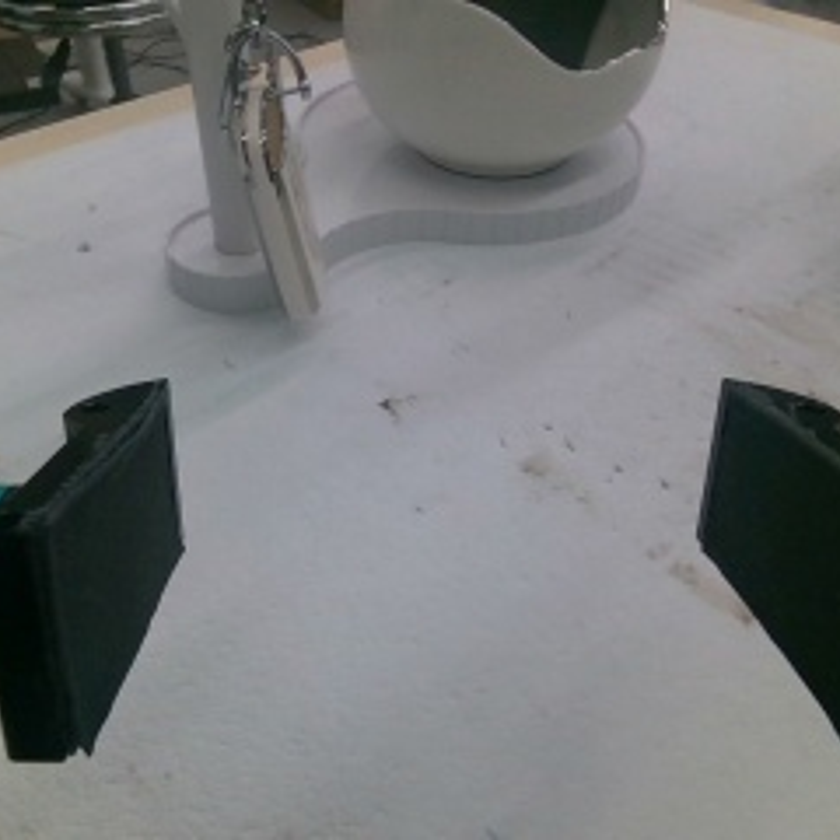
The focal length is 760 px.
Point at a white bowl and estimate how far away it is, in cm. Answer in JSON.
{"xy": [474, 96], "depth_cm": 28.7}
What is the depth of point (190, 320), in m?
0.281
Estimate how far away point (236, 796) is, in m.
0.161
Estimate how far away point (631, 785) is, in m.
0.165
